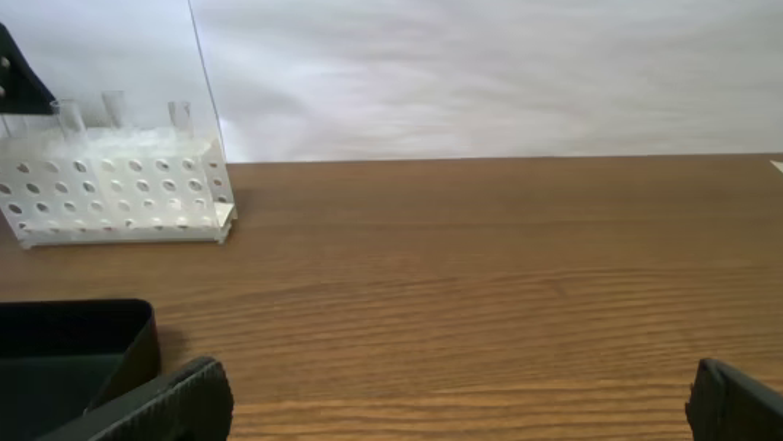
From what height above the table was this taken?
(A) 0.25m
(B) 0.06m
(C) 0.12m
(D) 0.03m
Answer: (A)
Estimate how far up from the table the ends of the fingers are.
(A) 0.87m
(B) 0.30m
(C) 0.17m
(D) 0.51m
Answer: (C)
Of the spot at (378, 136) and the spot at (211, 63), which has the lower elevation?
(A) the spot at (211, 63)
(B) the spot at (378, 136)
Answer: (B)
